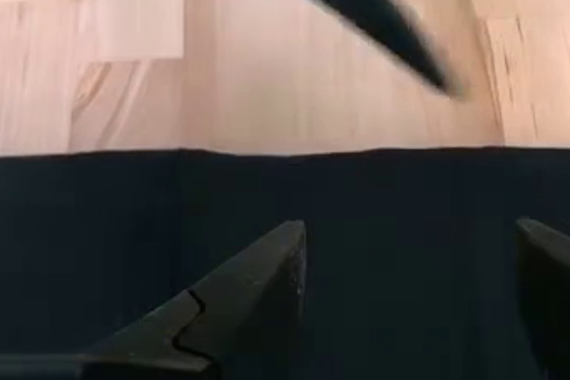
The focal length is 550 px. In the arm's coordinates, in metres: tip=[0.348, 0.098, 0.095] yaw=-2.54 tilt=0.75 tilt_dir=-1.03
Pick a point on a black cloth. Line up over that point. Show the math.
Black cloth: pixel (47, 245)
Spot straight below the gripper: (378, 302)
Offset right in the picture: about -0.116 m
Offset up in the picture: about 0.015 m
Picture right, in the arm's axes = (cos(yaw), sin(yaw)) = (cos(-2.54), sin(-2.54)) = (-0.824, -0.566)
Picture up, in the arm's axes = (-sin(yaw), cos(yaw)) = (0.566, -0.824)
Move = offset right * picture right + offset up * picture up = -0.116 * (-0.824, -0.566) + 0.015 * (0.566, -0.824) = (0.104, 0.053) m
Goal = tip + move = (0.348, 0.098) + (0.104, 0.053) = (0.452, 0.151) m
Length of the move = sqrt(0.104^2 + 0.053^2) = 0.117 m
Lined up already (within 0.02 m)? 0.117 >= 0.02, so no
